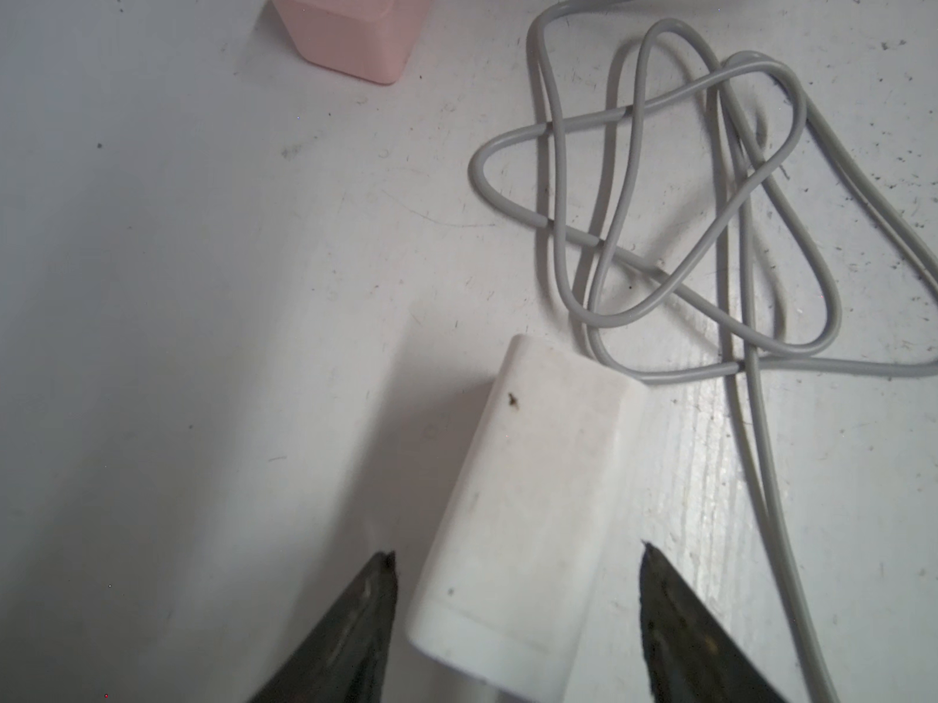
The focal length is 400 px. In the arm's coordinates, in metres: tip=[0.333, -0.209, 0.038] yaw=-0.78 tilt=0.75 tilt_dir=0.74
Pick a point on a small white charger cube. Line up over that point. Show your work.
Small white charger cube: at (499, 601)
Going straight down, the gripper lands at: (511, 566)
Gap right in the image ≈ -0.004 m
Gap up in the image ≈ -0.001 m
Image right, in the arm's axes = (cos(yaw), sin(yaw)) = (cos(-0.78), sin(-0.78)) = (0.711, -0.703)
Image up, in the arm's axes = (-sin(yaw), cos(yaw)) = (0.703, 0.711)
Move = gap right × image right + gap up × image up = -0.004 × (0.711, -0.703) + (-0.001) × (0.703, 0.711) = (-0.004, 0.002) m
New position = tip + move = (0.333, -0.209) + (-0.004, 0.002) = (0.329, -0.207) m
Distance to move = √((-0.004)² + 0.002²) = 0.004 m
Lined up already (within 0.02 m)? 0.004 < 0.02, so yes
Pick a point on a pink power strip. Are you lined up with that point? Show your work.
Pink power strip: at (355, 37)
Going straight down, the gripper lands at: (511, 566)
Gap right in the image ≈ -0.053 m
Gap up in the image ≈ 0.156 m
Image right, in the arm's axes = (cos(yaw), sin(yaw)) = (cos(-0.78), sin(-0.78)) = (0.711, -0.703)
Image up, in the arm's axes = (-sin(yaw), cos(yaw)) = (0.703, 0.711)
Move = gap right × image right + gap up × image up = -0.053 × (0.711, -0.703) + 0.156 × (0.703, 0.711) = (0.072, 0.148) m
New position = tip + move = (0.333, -0.209) + (0.072, 0.148) = (0.405, -0.061) m
Distance to move = √(0.072² + 0.148²) = 0.165 m
Lined up (within 0.02 m)? 0.165 ≥ 0.02, so no
